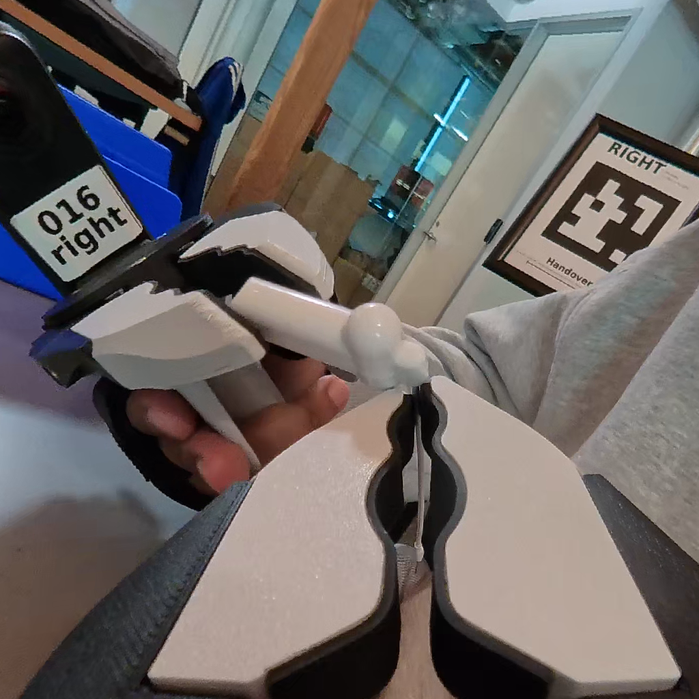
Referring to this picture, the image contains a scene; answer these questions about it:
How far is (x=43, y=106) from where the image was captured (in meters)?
0.225

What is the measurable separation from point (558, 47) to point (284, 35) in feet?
9.353

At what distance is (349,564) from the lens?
7.6cm

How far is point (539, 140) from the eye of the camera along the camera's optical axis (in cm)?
343.0

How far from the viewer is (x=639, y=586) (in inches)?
2.61

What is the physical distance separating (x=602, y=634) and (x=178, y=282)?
189 millimetres

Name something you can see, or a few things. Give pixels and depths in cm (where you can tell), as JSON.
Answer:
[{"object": "small white plastic tag", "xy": [327, 323], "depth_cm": 12.2}, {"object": "framed marker sign", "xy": [611, 206], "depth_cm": 84.9}, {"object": "thin white cord", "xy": [420, 468]}]

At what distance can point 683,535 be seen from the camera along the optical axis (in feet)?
0.789

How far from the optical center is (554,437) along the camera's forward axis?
339 mm

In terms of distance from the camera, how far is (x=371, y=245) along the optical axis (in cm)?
492.5

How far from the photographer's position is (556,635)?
61 mm

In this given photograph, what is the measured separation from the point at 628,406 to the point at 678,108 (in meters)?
3.379

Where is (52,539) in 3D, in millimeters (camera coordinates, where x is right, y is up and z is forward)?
(-111, -75, 217)

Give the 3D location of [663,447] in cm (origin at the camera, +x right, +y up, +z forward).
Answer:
(16.6, -5.3, 26.4)
